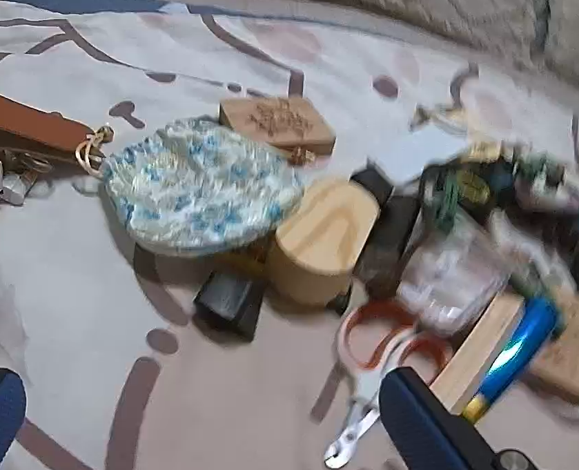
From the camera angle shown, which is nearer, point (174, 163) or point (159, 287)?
point (159, 287)

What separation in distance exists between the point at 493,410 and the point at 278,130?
8.82 inches

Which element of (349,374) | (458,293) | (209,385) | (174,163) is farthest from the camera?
(174,163)

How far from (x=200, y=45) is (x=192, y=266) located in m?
0.25

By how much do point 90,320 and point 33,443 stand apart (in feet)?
0.20

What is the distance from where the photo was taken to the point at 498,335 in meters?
0.20

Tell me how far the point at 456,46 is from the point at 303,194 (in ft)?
1.95

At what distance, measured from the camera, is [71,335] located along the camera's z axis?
164mm

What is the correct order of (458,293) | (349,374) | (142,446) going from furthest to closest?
(458,293) → (349,374) → (142,446)

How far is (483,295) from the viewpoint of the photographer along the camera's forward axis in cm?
21.2

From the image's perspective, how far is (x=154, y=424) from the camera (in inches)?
5.91

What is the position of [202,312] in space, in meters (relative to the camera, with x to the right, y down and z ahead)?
(-0.039, 0.035, 0.186)

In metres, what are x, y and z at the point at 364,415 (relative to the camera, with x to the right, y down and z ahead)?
(0.037, 0.081, 0.180)

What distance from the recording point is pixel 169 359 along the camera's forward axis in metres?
0.17

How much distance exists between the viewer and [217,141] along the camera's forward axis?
0.24 metres

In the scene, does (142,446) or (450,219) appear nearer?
(142,446)

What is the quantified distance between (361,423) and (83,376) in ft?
0.41

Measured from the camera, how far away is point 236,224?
194 mm

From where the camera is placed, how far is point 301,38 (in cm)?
38.0

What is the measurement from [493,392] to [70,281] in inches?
8.69

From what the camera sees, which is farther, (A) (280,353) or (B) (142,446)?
(A) (280,353)

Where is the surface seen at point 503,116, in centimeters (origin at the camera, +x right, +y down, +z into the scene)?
(22.9, -12.1, 39.2)

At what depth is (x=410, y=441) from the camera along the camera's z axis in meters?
0.09
